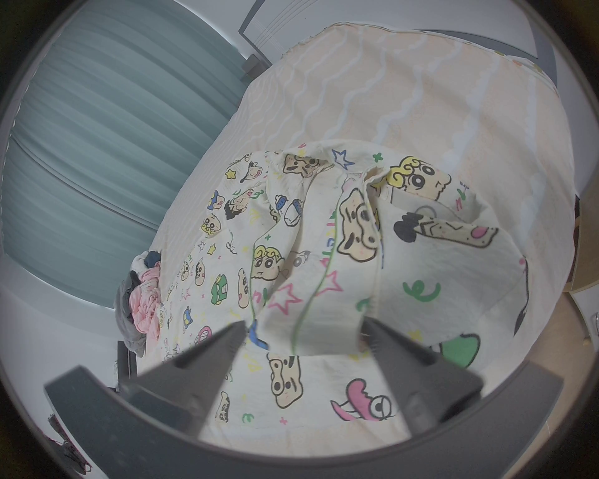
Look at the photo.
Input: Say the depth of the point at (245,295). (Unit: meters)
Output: The point at (245,295) sits about 0.185 m away.
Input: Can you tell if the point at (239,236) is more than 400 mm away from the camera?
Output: nope
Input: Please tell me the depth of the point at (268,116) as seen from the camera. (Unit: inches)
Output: It's roughly 14.0 in from the lens.
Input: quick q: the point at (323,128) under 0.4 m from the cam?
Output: yep
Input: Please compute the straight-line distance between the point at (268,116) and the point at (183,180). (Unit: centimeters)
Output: I'd say 131.5 cm.
